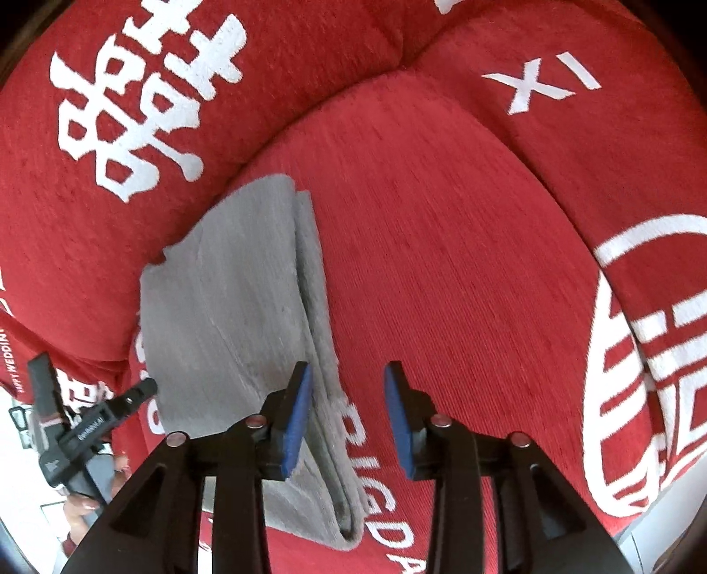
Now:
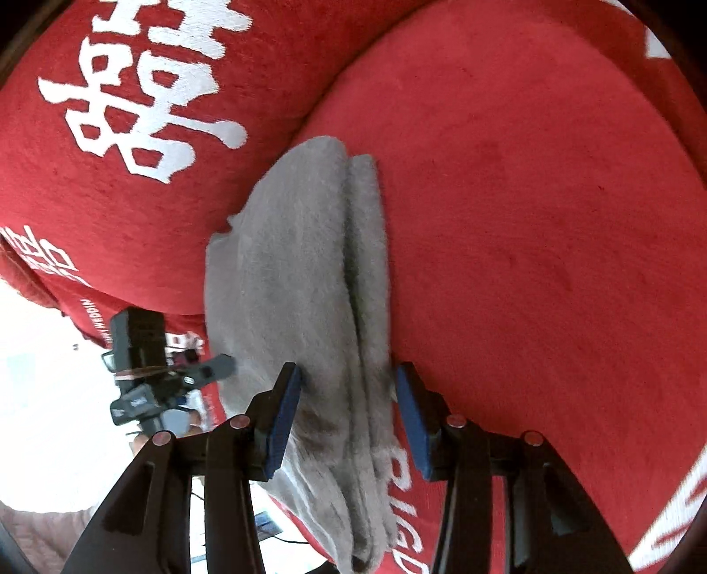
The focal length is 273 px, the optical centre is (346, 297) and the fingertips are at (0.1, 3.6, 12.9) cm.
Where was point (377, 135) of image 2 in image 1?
[313, 177]
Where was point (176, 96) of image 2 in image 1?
[164, 122]
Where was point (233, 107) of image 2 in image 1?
[202, 144]
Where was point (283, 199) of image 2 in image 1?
[246, 217]
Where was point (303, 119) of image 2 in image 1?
[242, 166]
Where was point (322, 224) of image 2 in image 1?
[284, 235]
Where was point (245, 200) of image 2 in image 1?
[188, 231]
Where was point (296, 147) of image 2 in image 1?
[243, 185]
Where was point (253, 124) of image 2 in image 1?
[210, 162]
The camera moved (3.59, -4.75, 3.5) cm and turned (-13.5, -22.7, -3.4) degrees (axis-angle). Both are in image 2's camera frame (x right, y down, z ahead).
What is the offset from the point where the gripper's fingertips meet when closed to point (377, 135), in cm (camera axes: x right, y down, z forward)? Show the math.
Match in image 1: (313, 177)
Lens distortion: too large to triangulate
Estimated depth: about 12.3 cm
Right of the camera: about 1.6 cm
Down from the camera: about -8.4 cm
Offset = (right, down, depth) - fingertips = (1.6, -8.4, 12.3) - (0.1, 3.6, 12.9) = (1.5, -12.0, -0.6) cm
Between the fingers? no
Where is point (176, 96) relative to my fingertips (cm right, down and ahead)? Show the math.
Match in image 1: (164, 122)
Lens distortion: large, but it mostly cancels out here
Corrected for the turn = (164, 122) rotated by (13.5, 22.7, 3.4) degrees = (286, 48)
Disparity in x = 286 - 176 = 110 px
Pixels from centre = 286 - 346 = -60 px
Depth = (focal length * move right - pixels from centre * move ahead) / disparity = (273 * 3.59 - (-60) * 3.5) / 110 = (980.07 - (-210)) / 110 = 1190.07 / 110 = 10.8 cm
Right of the camera: about -10.6 cm
Down from the camera: about -12.4 cm
Offset = (right, down, depth) - fingertips = (-10.6, -12.4, 10.8) - (0.1, 3.6, 12.9) = (-10.7, -16.0, -2.1) cm
Between the fingers? no
